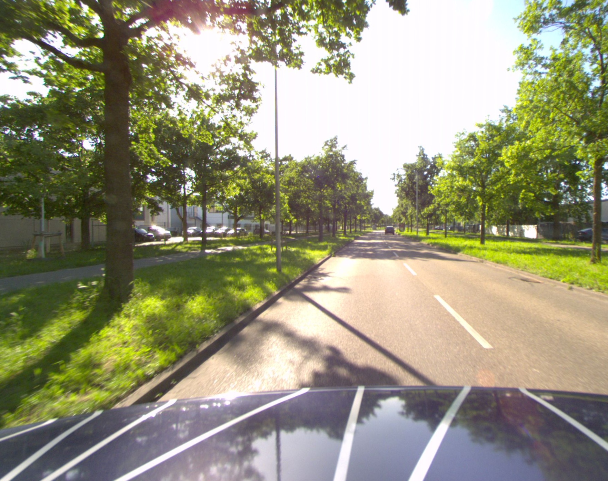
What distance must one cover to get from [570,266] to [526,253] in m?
5.40

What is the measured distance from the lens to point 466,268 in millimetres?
11564

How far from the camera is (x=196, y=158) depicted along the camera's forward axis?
21.6m

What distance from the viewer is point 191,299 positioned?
24.2 ft

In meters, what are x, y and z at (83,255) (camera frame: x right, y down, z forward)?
(-10.66, 0.68, 18.14)

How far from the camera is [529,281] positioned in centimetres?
854

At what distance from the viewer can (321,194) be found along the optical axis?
2573cm

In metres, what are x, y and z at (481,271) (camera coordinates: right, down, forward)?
(6.62, 1.15, 10.61)

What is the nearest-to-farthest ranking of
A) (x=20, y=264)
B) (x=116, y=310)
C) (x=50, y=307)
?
(x=116, y=310), (x=50, y=307), (x=20, y=264)

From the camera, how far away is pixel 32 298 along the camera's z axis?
773 centimetres

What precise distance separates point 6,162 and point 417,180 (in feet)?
114

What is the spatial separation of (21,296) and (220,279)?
156 inches

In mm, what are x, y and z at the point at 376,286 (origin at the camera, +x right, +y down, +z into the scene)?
(2057, 1266, 8483)

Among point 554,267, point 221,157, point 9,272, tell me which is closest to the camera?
point 554,267

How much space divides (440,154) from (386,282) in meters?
40.0

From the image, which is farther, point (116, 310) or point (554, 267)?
point (554, 267)

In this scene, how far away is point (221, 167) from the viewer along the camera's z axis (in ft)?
73.5

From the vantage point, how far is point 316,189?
25645mm

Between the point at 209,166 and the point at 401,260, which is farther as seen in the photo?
the point at 209,166

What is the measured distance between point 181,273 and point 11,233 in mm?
23856

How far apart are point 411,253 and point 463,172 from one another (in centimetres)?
608

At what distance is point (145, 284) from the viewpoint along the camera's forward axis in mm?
9232

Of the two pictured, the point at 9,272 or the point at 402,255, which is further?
the point at 402,255
